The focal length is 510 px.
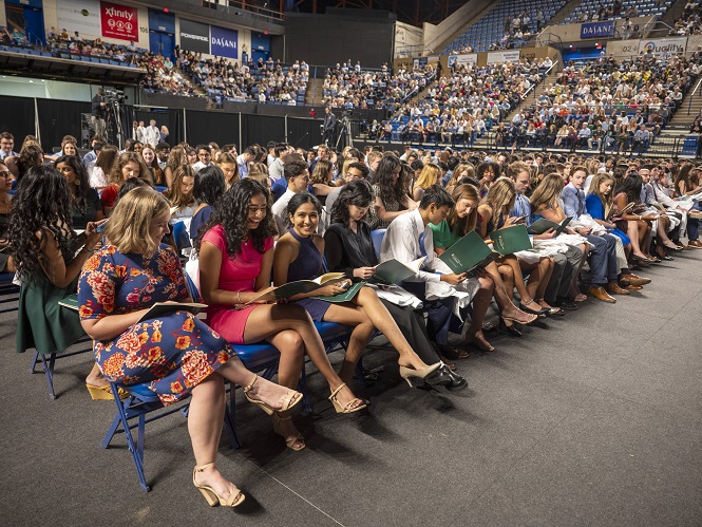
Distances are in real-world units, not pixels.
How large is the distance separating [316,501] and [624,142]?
16.3 meters

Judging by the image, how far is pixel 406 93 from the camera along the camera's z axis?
2479 cm

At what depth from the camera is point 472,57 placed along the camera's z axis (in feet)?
84.6

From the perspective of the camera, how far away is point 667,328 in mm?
4573

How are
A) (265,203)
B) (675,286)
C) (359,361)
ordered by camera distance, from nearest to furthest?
(265,203) → (359,361) → (675,286)

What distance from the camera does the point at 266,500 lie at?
2.19 meters

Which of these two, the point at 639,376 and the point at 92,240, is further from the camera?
the point at 639,376

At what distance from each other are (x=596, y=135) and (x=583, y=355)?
14.3m

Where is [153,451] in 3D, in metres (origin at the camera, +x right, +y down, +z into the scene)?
(-0.97, 0.92, 2.51)

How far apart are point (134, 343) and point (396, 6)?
32708 mm

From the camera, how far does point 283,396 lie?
235cm

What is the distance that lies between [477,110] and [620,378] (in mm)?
17917

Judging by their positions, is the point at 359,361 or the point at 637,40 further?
the point at 637,40

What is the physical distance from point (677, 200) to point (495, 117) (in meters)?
12.4

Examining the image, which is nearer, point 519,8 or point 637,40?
point 637,40

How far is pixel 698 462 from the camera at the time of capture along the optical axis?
102 inches

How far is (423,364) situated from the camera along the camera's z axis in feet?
9.49

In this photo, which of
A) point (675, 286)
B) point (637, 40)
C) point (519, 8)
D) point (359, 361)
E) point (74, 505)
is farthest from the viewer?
point (519, 8)

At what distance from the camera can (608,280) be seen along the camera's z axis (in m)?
5.56

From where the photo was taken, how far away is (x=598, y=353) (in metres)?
3.97

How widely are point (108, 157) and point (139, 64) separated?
16413 millimetres

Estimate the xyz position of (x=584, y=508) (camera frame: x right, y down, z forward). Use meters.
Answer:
(1.02, 1.07, 2.21)

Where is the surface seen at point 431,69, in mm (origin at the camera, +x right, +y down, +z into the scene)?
(4125, -9982, 26081)
